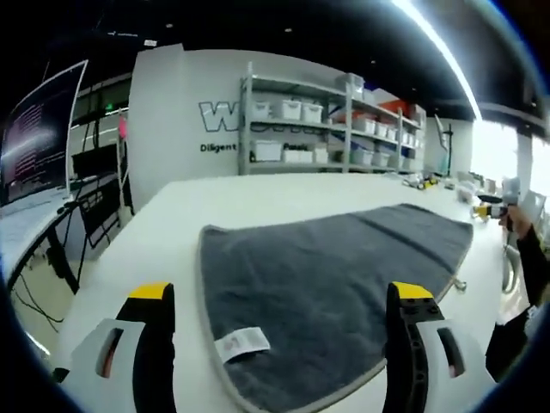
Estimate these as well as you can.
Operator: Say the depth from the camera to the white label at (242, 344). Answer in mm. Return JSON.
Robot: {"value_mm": 125}
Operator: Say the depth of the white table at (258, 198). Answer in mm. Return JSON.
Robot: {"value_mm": 610}
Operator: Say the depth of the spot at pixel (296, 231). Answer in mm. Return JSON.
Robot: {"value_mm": 356}
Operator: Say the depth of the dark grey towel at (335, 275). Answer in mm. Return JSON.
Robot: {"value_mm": 230}
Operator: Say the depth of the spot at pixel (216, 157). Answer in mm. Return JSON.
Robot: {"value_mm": 2502}
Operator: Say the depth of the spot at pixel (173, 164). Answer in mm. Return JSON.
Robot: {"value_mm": 2258}
